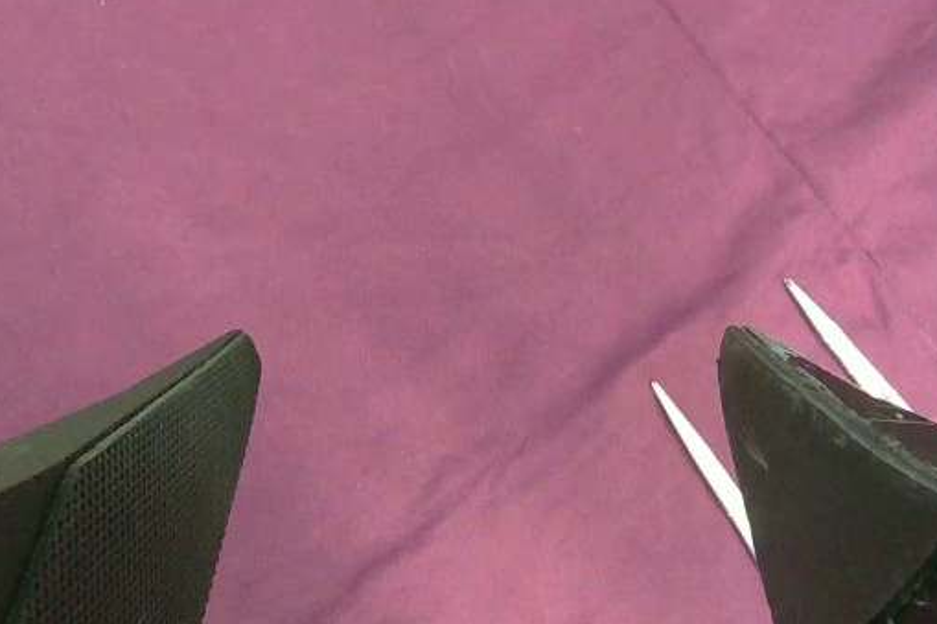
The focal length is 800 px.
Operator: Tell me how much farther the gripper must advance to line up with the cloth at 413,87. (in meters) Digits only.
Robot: 0.172
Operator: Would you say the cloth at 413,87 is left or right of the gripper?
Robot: left
